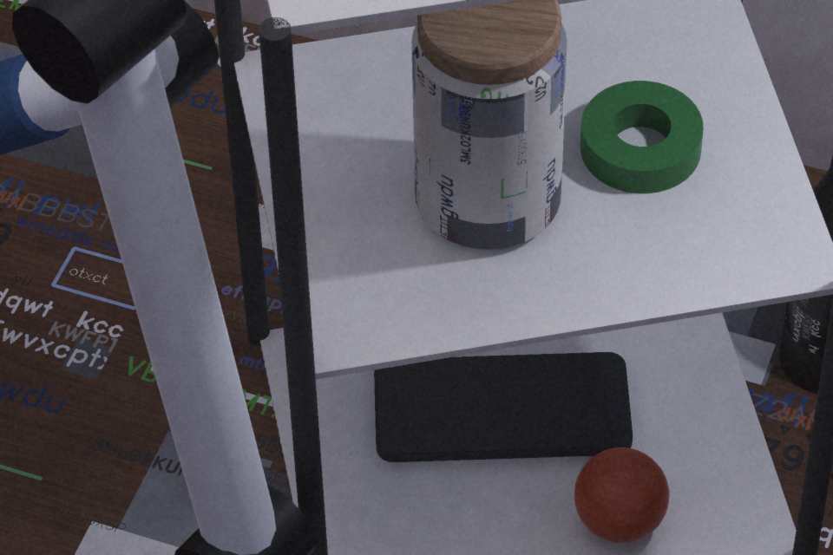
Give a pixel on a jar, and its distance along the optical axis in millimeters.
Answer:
(489, 120), 1442 millimeters

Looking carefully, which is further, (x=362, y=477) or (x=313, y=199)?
(x=362, y=477)

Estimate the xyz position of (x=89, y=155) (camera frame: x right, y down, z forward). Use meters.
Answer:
(-0.224, -0.083, 1.931)

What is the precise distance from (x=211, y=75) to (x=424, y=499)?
394mm

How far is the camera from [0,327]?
6.029 feet

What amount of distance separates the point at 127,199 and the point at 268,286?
551 mm

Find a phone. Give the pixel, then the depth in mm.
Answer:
[502, 408], 1774 mm

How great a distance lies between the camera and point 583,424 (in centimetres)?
176.5

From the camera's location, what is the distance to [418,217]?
1545mm

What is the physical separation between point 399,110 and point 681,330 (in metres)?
0.317

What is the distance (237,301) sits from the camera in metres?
1.849

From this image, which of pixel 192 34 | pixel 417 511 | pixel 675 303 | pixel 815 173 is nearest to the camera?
pixel 192 34

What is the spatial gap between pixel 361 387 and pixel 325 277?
28.7 cm

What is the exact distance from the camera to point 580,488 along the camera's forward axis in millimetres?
1693

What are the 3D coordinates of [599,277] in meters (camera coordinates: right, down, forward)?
(0.098, 0.000, 1.516)

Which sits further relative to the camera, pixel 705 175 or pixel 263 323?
pixel 263 323

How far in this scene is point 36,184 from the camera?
1.916 meters

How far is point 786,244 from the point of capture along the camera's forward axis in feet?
5.014

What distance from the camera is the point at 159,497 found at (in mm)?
1751
